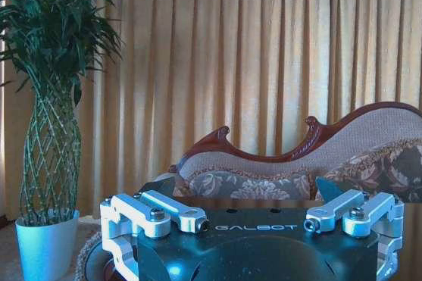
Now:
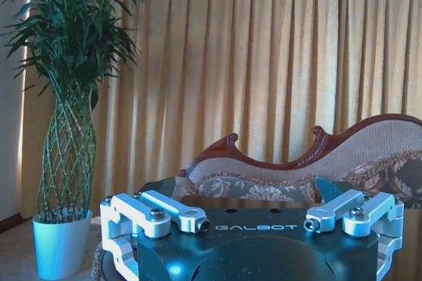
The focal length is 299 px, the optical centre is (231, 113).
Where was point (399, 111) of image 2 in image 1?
[393, 99]
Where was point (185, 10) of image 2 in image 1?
out of view
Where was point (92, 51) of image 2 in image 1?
[72, 43]
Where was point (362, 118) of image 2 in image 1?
[356, 107]
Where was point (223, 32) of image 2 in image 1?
[212, 21]
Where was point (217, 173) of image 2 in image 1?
[208, 168]
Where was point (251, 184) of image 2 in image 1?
[244, 178]
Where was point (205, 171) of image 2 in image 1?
[196, 166]
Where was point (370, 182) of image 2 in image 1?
[365, 173]
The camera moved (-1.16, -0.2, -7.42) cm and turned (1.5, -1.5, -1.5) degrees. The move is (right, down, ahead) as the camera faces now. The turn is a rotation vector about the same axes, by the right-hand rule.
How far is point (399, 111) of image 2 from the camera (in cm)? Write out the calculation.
In image 1: (393, 99)
Lens distortion: small
Without the rotation = (393, 99) rotated by (-1.5, 1.5, 1.5) degrees = (403, 111)
Shift in x = 403 - 399 = 4 px, too small to triangulate
Estimated depth ~ 242.9 cm
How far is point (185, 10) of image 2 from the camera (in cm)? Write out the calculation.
In image 1: out of view, so can't triangulate
Estimated depth ~ 252.0 cm
